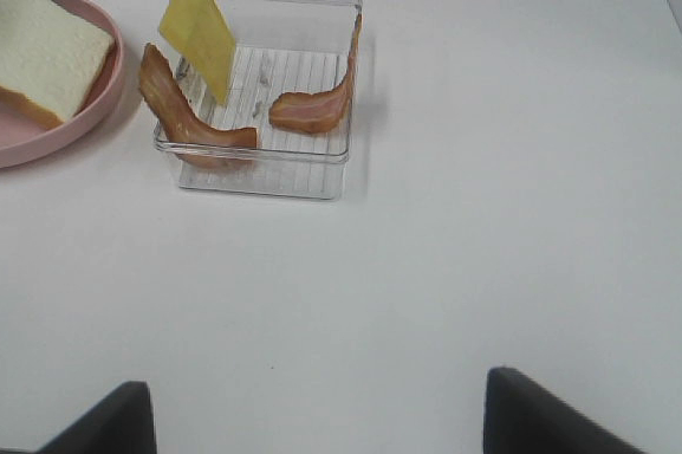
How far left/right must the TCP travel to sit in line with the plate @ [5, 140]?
Seen from the wrist camera, the plate @ [5, 140] is offset from the fingertips by 22.3 cm left.
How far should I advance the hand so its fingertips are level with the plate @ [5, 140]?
Along where the gripper points, the separation between its tips and the plate @ [5, 140] is 35.6 cm.
